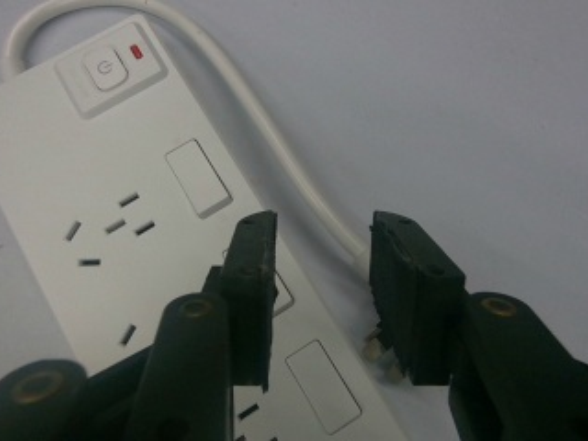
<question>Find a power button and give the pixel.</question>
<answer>(101, 70)</answer>
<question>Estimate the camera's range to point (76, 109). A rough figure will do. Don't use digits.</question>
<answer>Fifteen centimetres.</answer>
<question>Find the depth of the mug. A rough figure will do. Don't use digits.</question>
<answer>Can't see any mug.</answer>
